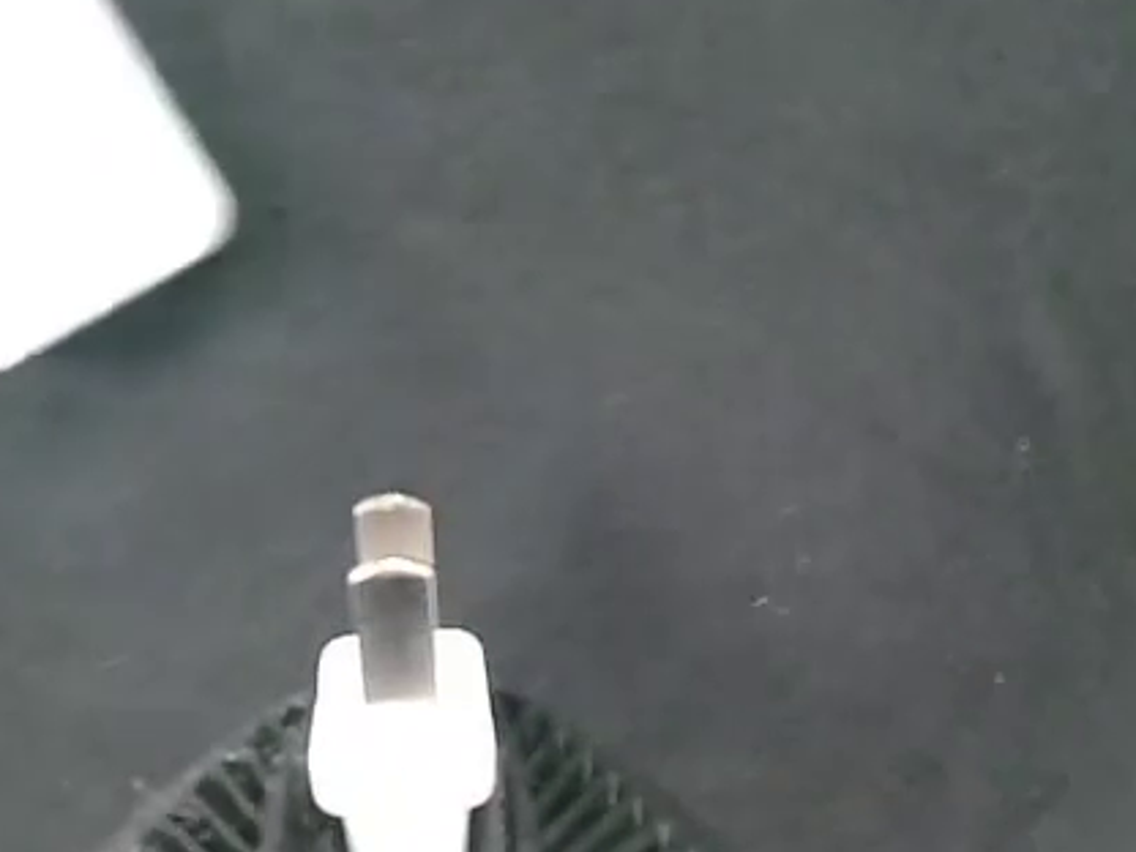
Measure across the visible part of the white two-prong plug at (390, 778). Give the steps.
Physical size ≈ 1.7 cm
Edge pixels: (309, 778), (495, 778)
Apparent size = 495 − 309 = 186 px
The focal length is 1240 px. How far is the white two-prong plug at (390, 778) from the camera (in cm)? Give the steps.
Depth = focal length × physical size / apparent size = 1240 × 1.7 / 186 = 11.3 cm
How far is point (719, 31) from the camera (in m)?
0.138
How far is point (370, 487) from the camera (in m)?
0.149
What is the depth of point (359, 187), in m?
0.138
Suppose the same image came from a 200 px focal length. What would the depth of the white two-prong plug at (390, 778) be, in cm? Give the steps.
Depth = focal length × physical size / apparent size = 200 × 1.7 / 186 = 1.8 cm
